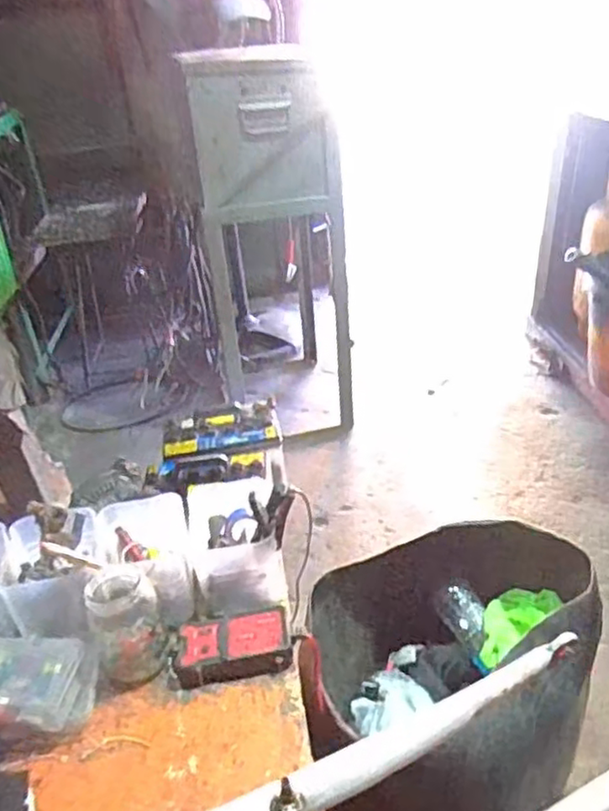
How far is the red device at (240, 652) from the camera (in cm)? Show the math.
Endpoints: (171, 663), (291, 641)
Real span ≈ 11.7 cm
Apparent span = sqrt((291 - 171)^2 + (663 - 641)^2) = 122 px
Focal length ≈ 670 px
Depth = focal length * real span / apparent span = 670 * 11.7 / 122 = 64.3 cm
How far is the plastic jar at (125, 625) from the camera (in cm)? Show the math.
Endpoints: (109, 565), (141, 685)
Real span ≈ 11.6 cm
Apparent span = sqrt((141 - 109)^2 + (685 - 565)^2) = 124 px
Depth = focal length * real span / apparent span = 670 * 11.6 / 124 = 62.7 cm
